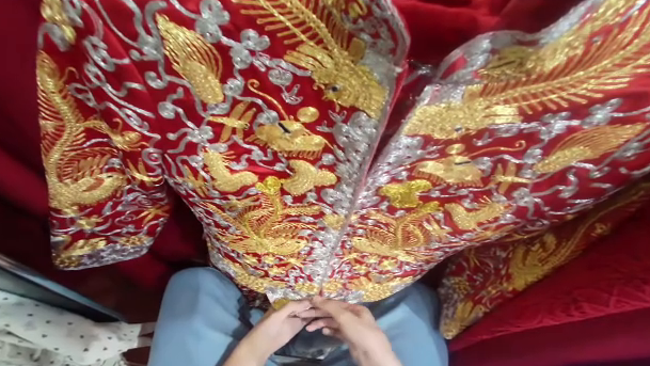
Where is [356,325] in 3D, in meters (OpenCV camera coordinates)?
(0.037, 0.215, 0.348)

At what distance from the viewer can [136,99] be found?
24.2 centimetres

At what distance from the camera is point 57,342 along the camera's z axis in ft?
1.075

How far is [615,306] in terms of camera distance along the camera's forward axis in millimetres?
244

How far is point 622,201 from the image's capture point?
0.985 ft

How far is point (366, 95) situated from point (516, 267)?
0.327 metres

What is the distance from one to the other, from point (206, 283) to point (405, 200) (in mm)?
383

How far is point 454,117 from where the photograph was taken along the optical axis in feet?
0.702

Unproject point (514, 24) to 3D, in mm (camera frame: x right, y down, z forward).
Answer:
(90, -96, 201)

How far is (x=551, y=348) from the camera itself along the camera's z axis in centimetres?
31.0

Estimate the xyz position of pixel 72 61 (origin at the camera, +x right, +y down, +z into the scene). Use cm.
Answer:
(-17.0, -10.4, 25.0)

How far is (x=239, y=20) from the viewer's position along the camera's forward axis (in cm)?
19.3

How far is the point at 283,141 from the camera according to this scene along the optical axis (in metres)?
0.250

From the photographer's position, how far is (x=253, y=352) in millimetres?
380
